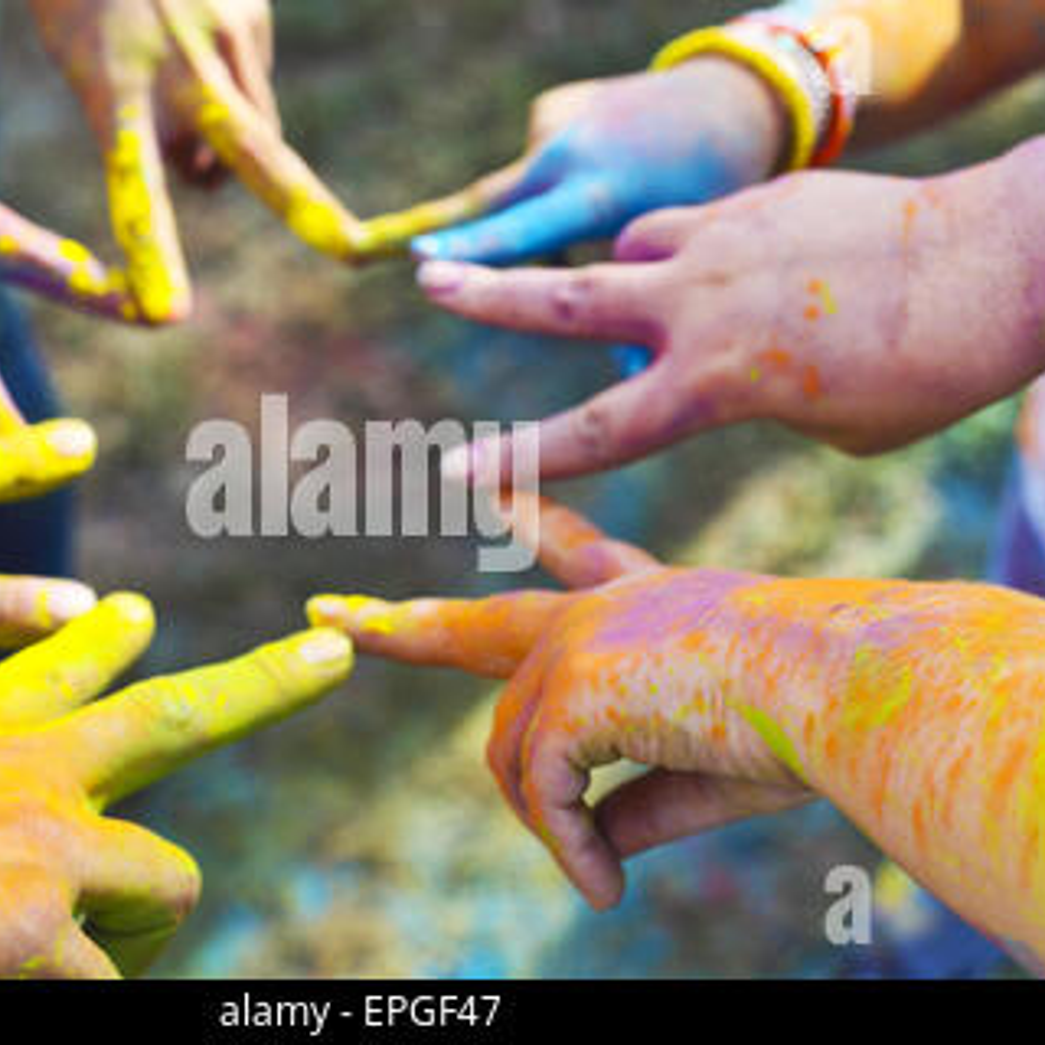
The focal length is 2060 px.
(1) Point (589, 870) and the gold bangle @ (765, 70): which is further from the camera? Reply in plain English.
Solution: I think the gold bangle @ (765, 70).
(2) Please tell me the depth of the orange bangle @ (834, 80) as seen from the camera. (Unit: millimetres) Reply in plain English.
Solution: 733 mm, roughly.
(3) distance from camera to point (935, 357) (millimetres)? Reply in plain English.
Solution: The depth is 637 mm.
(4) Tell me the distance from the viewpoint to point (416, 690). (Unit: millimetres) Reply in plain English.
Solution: Point (416, 690) sits about 976 mm away.
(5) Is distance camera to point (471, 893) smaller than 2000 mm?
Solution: yep
